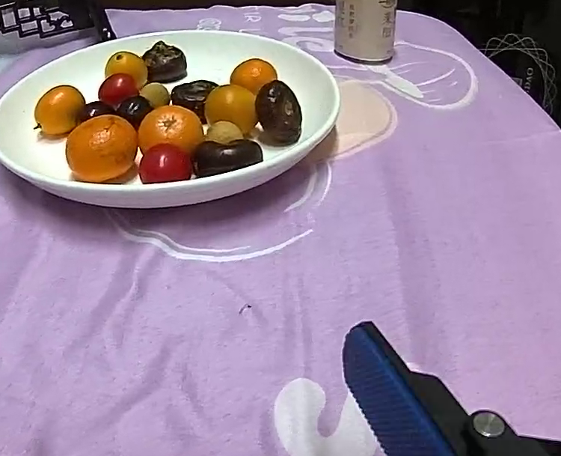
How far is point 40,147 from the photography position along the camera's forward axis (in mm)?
294

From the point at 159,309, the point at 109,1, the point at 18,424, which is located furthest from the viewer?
the point at 109,1

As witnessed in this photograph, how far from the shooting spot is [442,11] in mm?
1006

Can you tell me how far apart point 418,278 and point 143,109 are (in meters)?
0.209

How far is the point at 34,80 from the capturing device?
334 mm

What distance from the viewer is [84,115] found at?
301 mm

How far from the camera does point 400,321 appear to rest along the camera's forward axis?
0.692 ft

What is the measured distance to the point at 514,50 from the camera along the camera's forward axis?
104.2cm

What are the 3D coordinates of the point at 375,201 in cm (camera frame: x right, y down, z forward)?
(5.8, -1.6, 27.8)

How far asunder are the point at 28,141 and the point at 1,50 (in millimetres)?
274

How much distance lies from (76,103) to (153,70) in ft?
0.290

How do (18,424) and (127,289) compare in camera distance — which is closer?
(18,424)

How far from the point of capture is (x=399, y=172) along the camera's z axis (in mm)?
301

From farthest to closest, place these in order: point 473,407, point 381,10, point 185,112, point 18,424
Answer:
point 381,10 → point 185,112 → point 473,407 → point 18,424

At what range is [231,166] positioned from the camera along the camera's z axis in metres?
0.242

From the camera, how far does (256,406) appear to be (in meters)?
0.178

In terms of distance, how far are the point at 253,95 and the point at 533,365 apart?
26.2 cm

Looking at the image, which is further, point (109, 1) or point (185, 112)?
point (109, 1)

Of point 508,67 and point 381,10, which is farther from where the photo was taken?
point 508,67

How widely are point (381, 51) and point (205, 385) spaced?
0.382 meters

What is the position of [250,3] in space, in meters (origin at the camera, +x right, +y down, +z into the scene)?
(-0.053, -0.565, 1.072)

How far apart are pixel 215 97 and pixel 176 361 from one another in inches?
7.12

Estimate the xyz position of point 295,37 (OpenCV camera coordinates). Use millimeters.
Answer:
(25, -215, 499)
